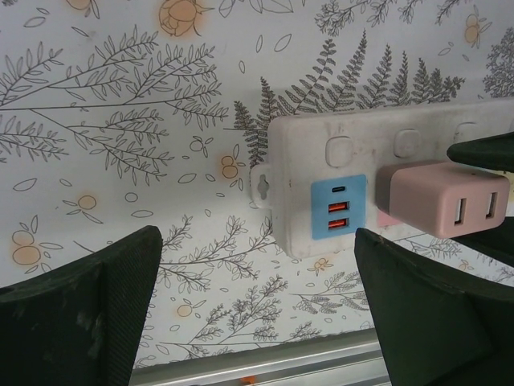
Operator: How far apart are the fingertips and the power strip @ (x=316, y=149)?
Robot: 2.1 inches
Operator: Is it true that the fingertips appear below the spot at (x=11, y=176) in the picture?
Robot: yes
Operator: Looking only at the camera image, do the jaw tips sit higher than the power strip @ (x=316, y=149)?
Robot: no
